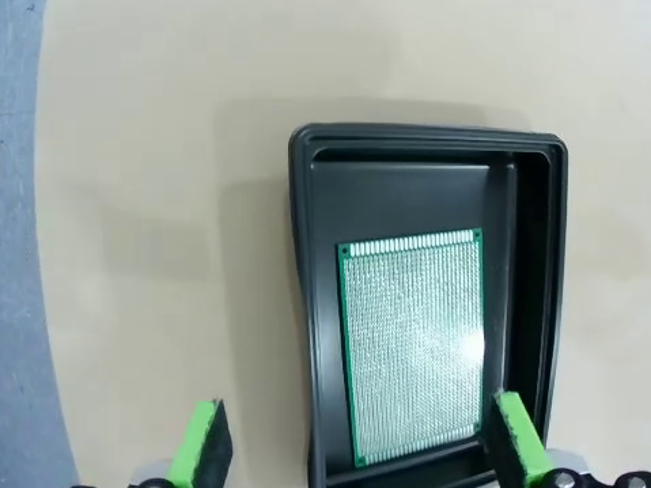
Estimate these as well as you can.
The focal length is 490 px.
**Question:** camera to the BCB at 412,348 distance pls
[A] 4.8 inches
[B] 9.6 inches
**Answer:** [B] 9.6 inches

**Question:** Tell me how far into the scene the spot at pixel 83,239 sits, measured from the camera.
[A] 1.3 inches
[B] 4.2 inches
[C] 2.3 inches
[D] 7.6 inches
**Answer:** [D] 7.6 inches

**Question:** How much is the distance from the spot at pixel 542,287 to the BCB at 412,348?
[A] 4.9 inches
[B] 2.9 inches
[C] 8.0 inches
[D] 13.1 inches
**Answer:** [B] 2.9 inches

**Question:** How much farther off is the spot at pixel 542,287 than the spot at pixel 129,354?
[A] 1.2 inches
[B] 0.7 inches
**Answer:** [A] 1.2 inches

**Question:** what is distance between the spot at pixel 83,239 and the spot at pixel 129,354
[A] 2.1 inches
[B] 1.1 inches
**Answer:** [A] 2.1 inches

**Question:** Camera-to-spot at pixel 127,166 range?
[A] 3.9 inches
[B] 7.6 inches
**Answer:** [B] 7.6 inches

